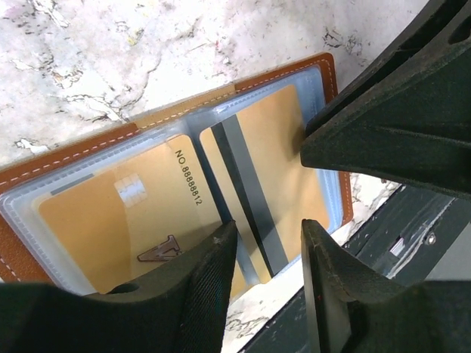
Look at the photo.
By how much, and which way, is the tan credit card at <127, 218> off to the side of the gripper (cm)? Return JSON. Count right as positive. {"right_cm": -5.0}
